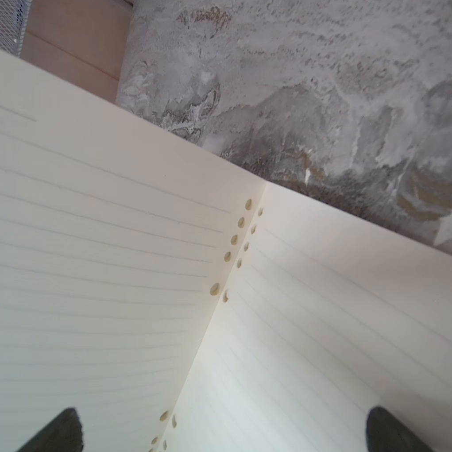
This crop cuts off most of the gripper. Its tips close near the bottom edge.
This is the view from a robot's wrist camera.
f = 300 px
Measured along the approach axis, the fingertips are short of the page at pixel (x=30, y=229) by 4 centimeters.
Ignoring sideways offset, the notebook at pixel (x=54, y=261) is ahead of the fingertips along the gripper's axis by 4 centimeters.
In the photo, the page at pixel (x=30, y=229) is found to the left of the gripper.
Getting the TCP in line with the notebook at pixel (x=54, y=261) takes 7 centimeters left and 3 centimeters up.
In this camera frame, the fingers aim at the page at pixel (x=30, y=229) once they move up.
